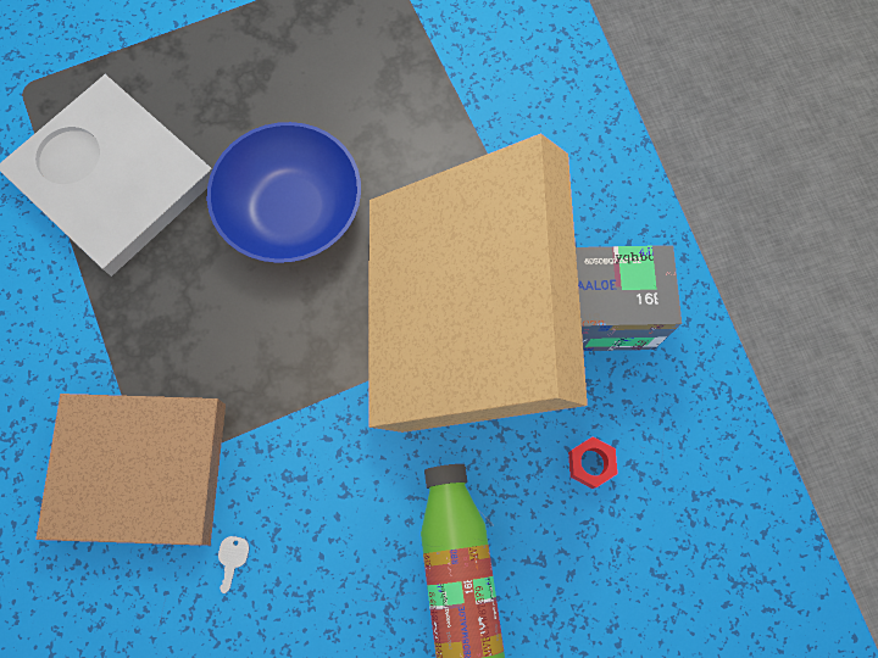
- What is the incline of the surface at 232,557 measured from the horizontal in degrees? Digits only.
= 0
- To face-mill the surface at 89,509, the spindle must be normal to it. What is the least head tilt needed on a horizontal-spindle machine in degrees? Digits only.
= 90
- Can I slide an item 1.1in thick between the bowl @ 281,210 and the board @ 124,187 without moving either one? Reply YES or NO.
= NO
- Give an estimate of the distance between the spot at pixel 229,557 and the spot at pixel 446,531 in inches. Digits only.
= 6.4
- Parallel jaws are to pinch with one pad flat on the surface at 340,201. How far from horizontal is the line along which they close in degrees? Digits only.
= 48
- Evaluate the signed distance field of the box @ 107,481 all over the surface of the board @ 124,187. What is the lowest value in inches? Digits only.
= 4.0
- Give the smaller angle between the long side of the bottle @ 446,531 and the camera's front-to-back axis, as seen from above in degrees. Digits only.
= 8
